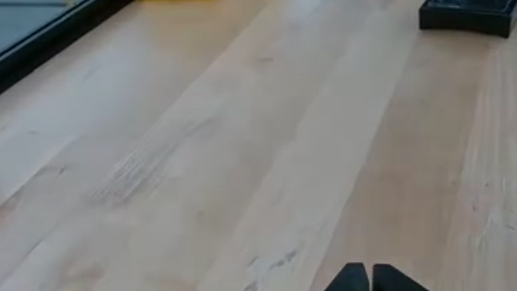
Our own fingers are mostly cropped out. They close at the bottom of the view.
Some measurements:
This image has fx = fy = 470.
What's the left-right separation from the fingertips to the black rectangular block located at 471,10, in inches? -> right by 3.4 inches
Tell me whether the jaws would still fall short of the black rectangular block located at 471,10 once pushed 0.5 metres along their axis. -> no
